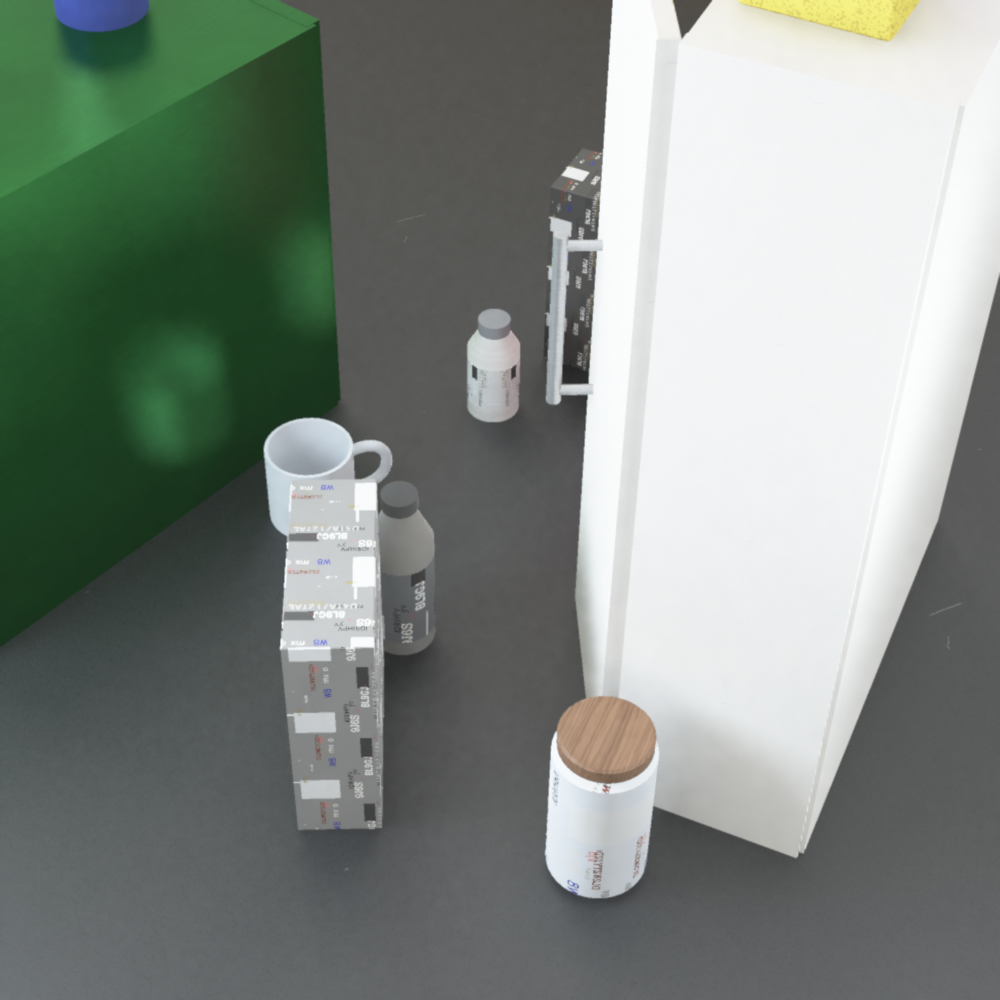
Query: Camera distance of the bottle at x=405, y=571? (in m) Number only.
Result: 1.50
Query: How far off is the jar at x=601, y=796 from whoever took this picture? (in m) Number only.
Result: 1.31
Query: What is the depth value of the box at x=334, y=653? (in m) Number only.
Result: 1.30
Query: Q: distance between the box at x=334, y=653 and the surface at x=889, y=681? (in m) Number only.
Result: 0.51
